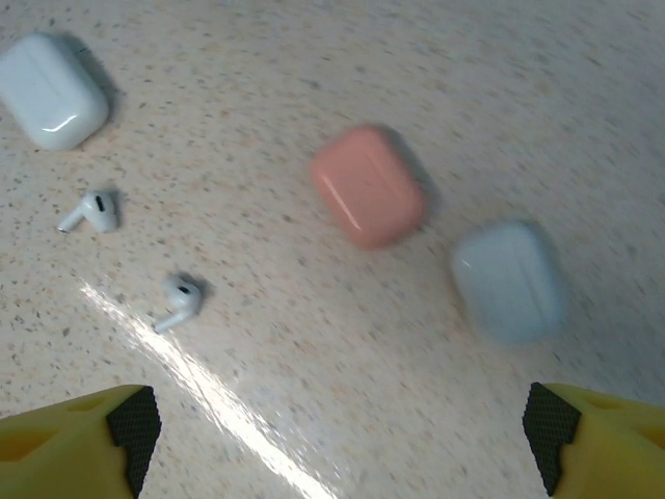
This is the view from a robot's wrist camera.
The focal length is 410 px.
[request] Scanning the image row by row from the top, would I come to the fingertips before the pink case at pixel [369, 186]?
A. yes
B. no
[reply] B
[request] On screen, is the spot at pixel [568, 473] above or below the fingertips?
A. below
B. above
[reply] A
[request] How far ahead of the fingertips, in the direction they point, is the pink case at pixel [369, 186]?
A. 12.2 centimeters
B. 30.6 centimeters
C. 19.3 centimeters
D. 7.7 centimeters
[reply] A
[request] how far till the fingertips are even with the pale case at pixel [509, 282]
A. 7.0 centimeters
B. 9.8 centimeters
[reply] B
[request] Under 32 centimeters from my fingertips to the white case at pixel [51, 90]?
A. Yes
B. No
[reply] A
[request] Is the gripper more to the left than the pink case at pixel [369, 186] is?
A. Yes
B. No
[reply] A
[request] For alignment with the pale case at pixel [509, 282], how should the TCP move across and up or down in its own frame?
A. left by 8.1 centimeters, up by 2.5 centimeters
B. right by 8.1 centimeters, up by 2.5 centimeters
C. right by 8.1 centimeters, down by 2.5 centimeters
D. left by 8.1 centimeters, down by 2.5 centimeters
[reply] C
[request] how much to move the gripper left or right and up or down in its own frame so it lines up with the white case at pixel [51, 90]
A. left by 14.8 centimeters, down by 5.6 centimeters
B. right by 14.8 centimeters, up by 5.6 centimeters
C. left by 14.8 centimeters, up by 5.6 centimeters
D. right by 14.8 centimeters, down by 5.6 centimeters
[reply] C
